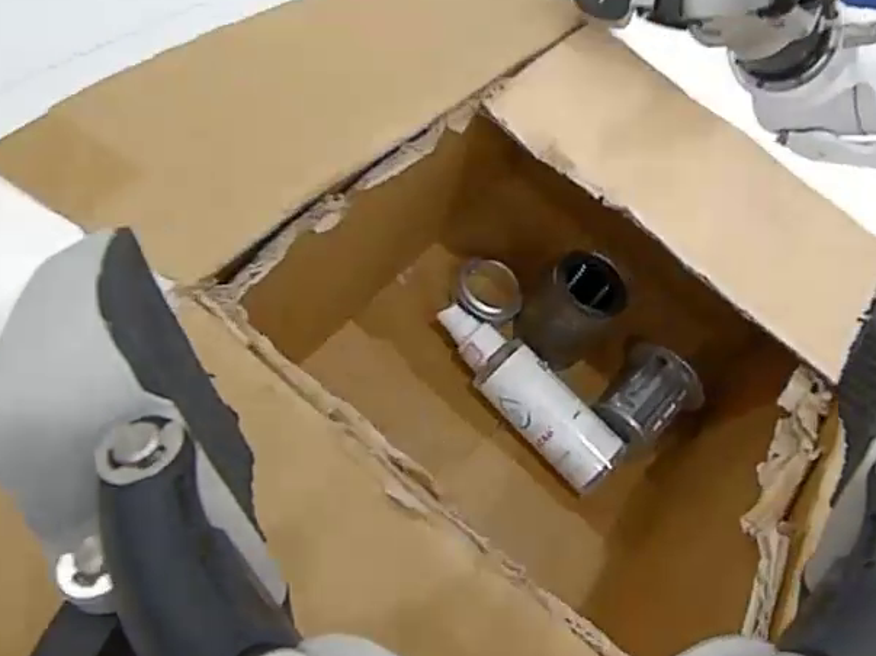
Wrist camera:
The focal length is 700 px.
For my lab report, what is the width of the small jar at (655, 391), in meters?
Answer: Just about 0.045m.
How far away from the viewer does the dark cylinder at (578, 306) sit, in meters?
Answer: Estimated at 0.404m.
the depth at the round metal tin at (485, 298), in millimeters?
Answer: Roughly 454mm.
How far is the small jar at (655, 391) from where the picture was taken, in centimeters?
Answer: Roughly 43.3cm.
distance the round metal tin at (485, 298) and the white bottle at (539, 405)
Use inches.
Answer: ~3.3in
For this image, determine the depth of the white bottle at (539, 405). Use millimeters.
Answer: The camera is 406mm from the white bottle at (539, 405).
